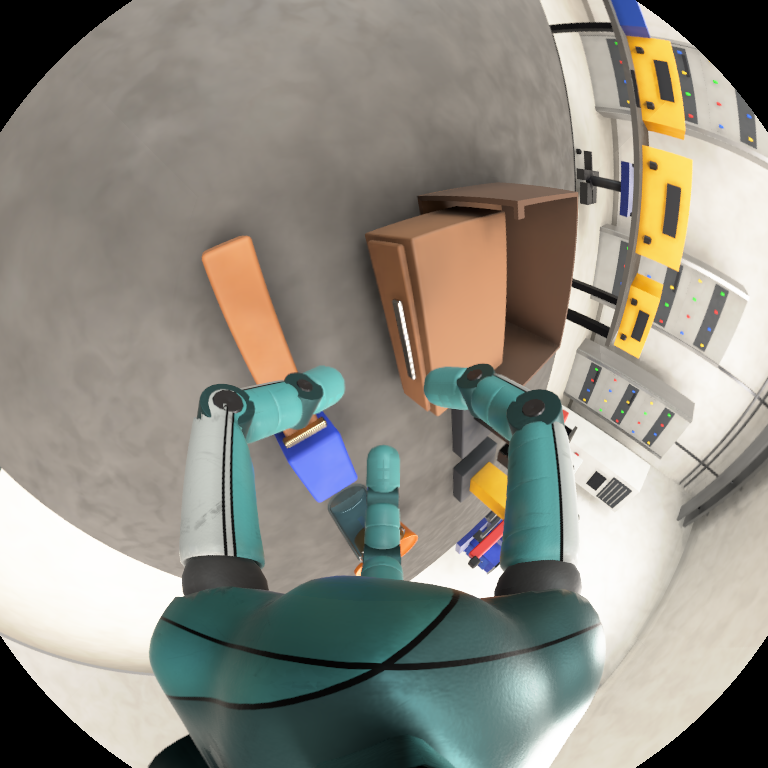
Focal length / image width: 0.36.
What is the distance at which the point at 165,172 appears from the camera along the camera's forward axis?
8.4cm

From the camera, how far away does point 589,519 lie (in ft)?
11.507

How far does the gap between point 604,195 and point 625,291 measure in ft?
8.033

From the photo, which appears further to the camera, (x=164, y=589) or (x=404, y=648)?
(x=164, y=589)

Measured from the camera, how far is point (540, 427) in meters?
0.068

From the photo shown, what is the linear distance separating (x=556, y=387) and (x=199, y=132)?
4499 mm

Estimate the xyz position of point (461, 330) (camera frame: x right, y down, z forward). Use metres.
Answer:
(0.057, -0.040, 0.197)

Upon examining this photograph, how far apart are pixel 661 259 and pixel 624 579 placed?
4.946 metres

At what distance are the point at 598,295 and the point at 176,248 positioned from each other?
7.904 ft

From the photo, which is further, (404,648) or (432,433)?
(432,433)

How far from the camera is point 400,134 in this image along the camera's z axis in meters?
0.146

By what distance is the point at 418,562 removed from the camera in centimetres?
79.2

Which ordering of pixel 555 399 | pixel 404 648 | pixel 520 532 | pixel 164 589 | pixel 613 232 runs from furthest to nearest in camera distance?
pixel 613 232 → pixel 164 589 → pixel 555 399 → pixel 520 532 → pixel 404 648

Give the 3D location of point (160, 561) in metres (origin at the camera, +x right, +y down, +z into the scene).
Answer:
(-0.251, 0.199, 0.191)

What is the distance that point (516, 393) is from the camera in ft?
0.282

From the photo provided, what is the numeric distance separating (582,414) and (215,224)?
6.638m

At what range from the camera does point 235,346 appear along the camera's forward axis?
164mm

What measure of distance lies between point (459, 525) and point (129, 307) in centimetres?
97.0

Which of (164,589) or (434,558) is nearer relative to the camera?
(434,558)

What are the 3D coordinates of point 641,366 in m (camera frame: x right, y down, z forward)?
(4.381, -0.298, 3.255)

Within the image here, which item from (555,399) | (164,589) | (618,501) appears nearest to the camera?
(555,399)

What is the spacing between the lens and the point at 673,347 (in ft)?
8.391

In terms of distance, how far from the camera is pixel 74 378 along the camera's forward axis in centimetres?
9.5
